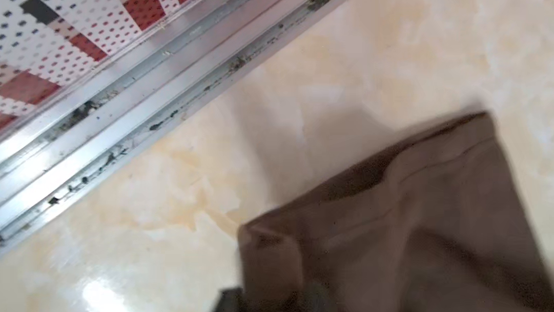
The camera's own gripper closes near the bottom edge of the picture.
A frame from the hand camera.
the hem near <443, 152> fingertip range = 13 centimetres
